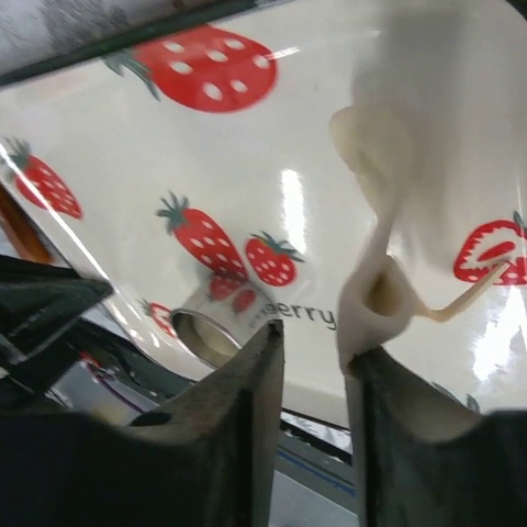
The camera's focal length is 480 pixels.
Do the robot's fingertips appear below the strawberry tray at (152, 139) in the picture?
Yes.
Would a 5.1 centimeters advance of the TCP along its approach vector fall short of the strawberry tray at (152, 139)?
Yes
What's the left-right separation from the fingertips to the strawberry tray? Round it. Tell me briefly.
8 centimeters to the left or so.
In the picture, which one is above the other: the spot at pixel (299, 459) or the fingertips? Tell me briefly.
In the picture, the fingertips are above the spot at pixel (299, 459).
